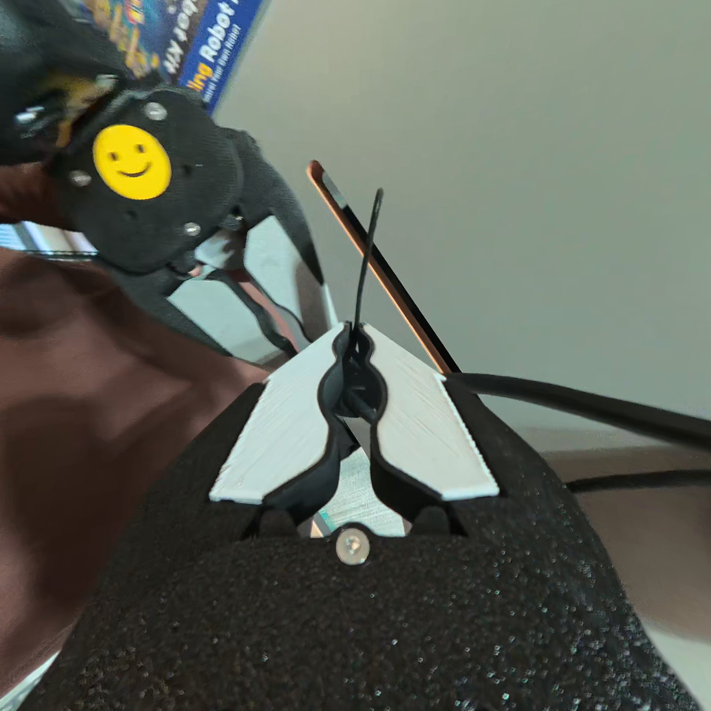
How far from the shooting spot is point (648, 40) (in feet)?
0.674

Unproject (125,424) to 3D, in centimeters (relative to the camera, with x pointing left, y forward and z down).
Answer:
(17.9, 23.3, 5.4)

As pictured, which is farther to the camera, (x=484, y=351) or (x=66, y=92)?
(x=484, y=351)

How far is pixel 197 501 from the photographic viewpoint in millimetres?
62

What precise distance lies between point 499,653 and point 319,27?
0.464 m

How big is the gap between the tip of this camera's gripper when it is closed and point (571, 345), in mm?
229

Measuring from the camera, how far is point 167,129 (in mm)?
118

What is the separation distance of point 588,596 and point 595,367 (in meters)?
0.280

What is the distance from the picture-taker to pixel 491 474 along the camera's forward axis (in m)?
0.068

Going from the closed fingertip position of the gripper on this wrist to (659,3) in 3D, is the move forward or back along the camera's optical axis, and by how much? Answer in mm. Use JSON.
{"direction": "forward", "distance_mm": 46}

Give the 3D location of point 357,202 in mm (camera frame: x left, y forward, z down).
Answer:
(-2, 332, -171)

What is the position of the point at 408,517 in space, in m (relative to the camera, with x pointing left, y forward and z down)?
(-0.013, 0.072, 0.039)

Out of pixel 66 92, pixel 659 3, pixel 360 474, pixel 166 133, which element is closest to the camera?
pixel 66 92

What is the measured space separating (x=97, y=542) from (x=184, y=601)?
0.240 m

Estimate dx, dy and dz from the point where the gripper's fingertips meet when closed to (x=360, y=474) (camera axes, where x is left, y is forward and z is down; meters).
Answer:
(-0.025, 1.202, 0.553)

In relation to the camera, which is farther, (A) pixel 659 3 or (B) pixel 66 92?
(A) pixel 659 3

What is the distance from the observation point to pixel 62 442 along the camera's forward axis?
0.202 m

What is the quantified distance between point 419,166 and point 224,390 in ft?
0.951

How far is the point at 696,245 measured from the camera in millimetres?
219

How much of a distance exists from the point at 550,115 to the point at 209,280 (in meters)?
0.291

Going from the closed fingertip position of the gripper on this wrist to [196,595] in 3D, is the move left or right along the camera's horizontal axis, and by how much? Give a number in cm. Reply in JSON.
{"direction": "left", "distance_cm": 2.4}

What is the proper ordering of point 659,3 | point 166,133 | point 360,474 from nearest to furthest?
point 166,133
point 659,3
point 360,474

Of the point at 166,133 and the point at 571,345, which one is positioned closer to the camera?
the point at 166,133

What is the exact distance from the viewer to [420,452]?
73 millimetres

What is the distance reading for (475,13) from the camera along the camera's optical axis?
24.5cm

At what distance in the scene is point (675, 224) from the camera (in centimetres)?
22.1

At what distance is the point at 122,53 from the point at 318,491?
613 millimetres
